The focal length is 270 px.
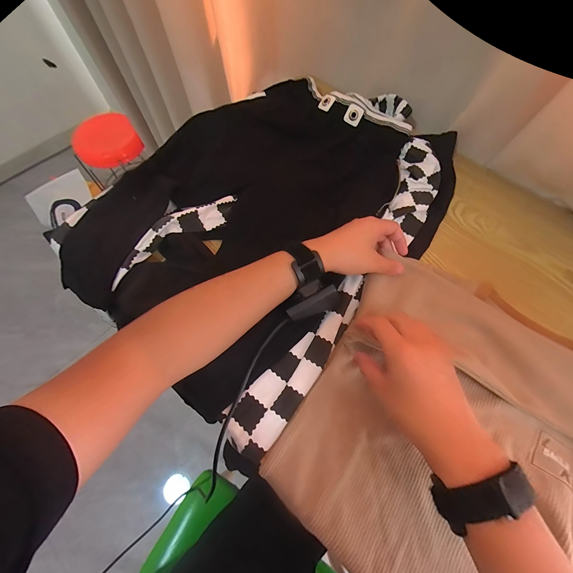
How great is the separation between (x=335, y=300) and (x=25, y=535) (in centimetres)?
32.7

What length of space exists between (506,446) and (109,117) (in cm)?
190.4

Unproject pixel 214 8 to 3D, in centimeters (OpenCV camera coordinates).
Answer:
(-12.9, -49.7, 47.8)

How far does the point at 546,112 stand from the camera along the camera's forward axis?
1.180ft

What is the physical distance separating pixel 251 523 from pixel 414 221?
544mm

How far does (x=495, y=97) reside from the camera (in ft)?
1.330

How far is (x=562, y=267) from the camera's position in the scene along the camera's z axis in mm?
405

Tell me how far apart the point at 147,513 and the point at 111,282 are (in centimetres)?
95.8

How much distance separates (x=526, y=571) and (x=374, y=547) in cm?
13.8

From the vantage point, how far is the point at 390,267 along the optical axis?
0.350 meters

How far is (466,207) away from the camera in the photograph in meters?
0.452

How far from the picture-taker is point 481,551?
0.622ft

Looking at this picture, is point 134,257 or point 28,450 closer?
point 28,450

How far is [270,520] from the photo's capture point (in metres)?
0.439

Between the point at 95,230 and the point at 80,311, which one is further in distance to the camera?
the point at 80,311

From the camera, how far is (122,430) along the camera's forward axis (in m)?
0.238

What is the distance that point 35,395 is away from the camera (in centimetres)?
21.0

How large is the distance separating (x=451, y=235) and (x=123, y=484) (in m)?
1.224

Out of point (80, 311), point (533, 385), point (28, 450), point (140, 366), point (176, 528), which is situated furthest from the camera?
point (80, 311)

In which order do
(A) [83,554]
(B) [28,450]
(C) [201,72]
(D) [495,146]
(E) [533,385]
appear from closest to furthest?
1. (B) [28,450]
2. (E) [533,385]
3. (D) [495,146]
4. (C) [201,72]
5. (A) [83,554]

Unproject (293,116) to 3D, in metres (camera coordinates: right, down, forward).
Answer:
(0.013, -0.318, 0.500)

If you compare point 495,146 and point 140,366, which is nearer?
point 140,366

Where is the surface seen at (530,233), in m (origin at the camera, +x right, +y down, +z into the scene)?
(0.397, -0.086, 0.434)
